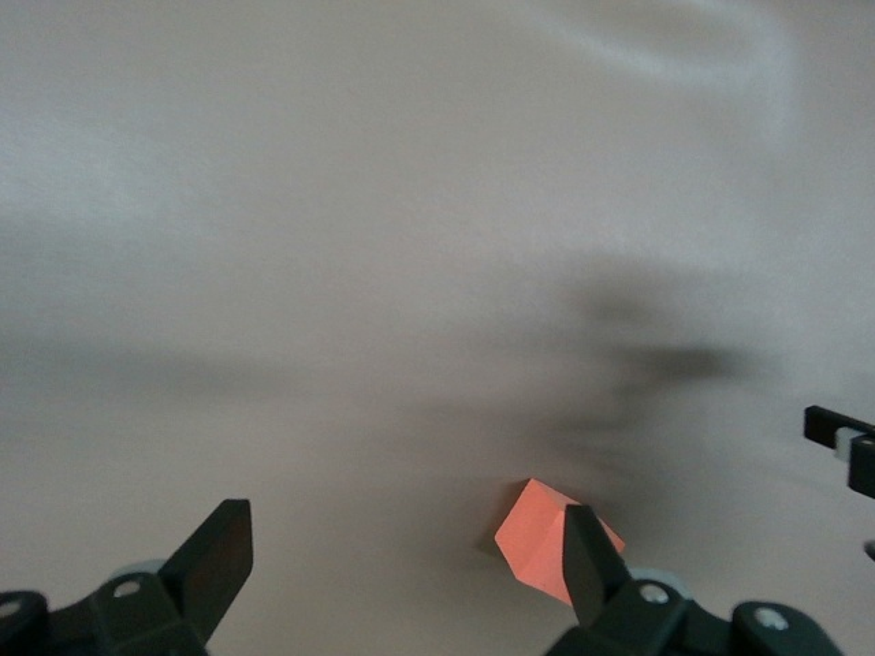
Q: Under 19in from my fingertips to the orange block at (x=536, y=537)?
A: Yes
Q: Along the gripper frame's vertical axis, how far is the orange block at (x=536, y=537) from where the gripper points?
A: Down by 4.1in
